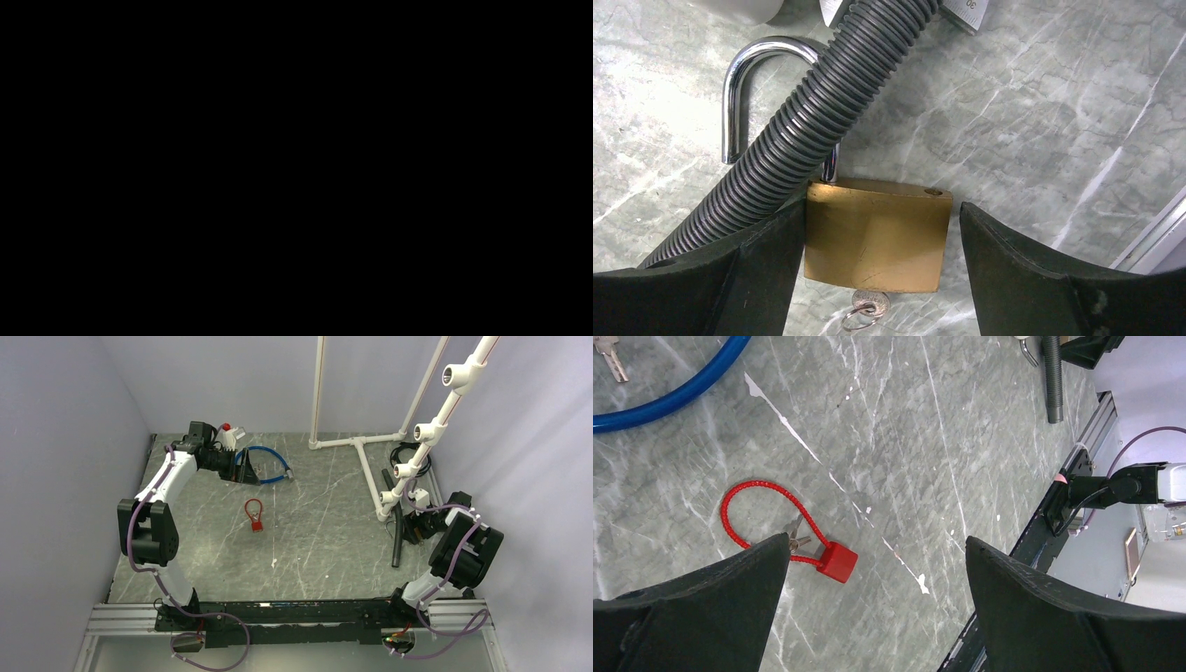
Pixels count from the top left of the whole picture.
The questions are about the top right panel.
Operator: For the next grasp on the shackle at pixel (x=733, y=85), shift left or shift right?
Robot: Confirmed: left.
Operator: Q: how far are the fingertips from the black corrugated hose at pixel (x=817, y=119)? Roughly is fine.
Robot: 2 in from the fingertips.
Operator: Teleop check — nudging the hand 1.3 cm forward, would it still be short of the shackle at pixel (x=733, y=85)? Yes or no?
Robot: yes
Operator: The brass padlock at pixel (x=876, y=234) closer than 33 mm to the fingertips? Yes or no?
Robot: yes
